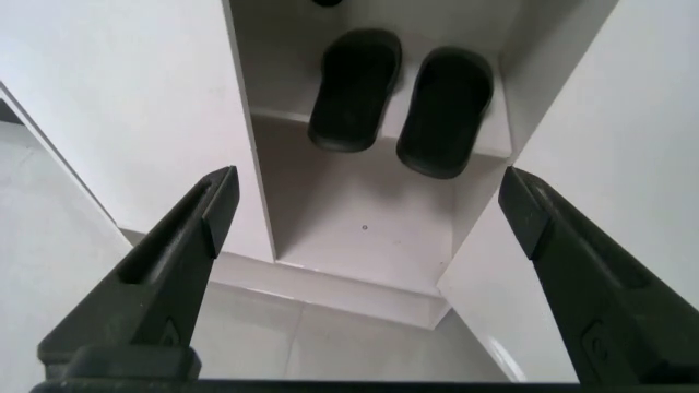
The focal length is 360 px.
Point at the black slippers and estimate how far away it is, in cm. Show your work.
Pixel: (352, 88)
Opposite edges: (321, 83), (390, 97)
Apparent size = sqrt((390 - 321)**2 + (97 - 83)**2) = 70 px
Physical size ~ 7.7 cm
Depth = focal length * physical size / apparent size = 360 * 7.7 / 70 = 39.6 cm
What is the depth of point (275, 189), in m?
0.579
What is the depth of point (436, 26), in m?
0.469
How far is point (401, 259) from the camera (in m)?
0.509
